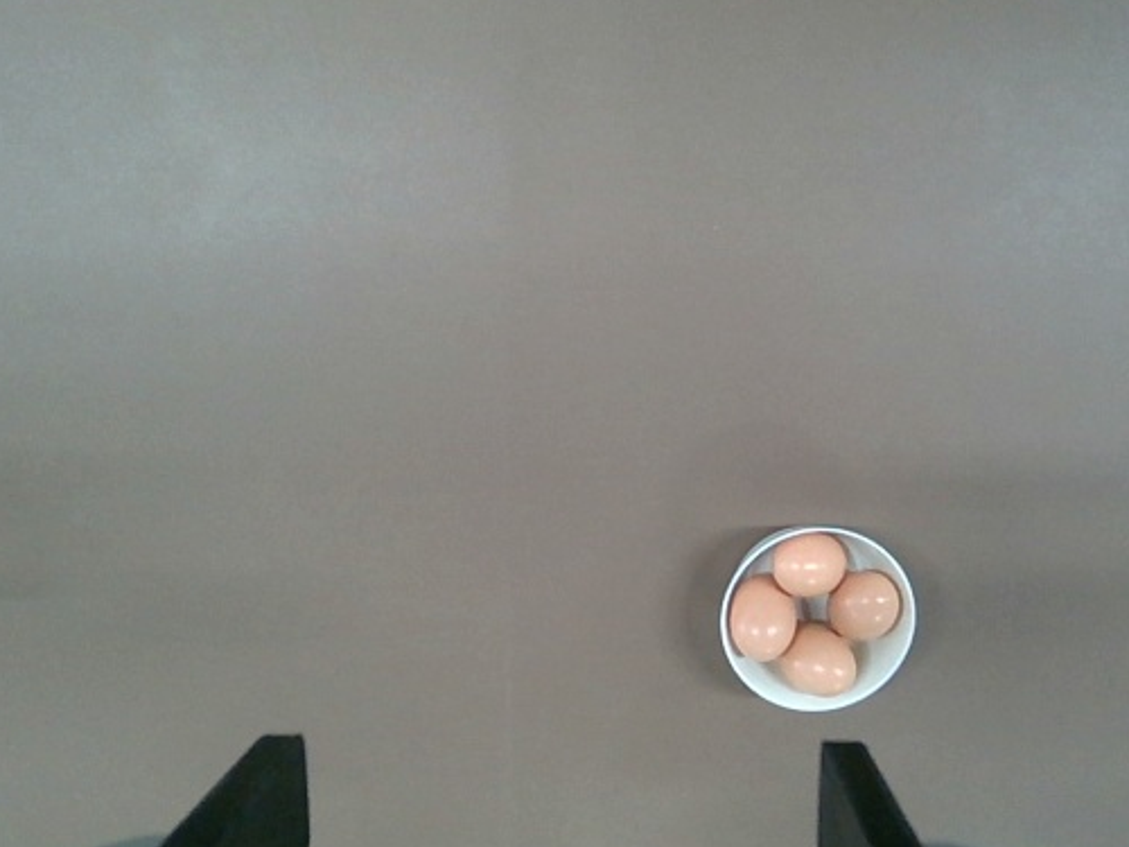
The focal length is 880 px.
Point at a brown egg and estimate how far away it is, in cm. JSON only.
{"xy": [865, 597], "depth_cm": 53.1}
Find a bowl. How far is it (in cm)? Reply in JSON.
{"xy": [881, 653], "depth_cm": 54.4}
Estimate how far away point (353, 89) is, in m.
0.520
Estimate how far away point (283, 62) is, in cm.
51.7
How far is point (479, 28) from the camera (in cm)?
51.3
